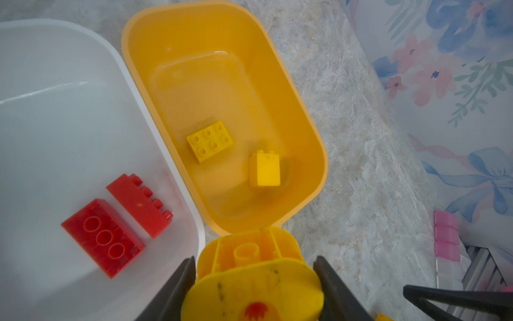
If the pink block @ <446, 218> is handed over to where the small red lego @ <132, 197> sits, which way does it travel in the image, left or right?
Left
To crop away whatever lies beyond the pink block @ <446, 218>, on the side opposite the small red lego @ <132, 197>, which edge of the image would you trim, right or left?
Right
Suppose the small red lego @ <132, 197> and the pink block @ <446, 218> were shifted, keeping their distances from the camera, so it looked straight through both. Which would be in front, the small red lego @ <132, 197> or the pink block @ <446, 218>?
The small red lego
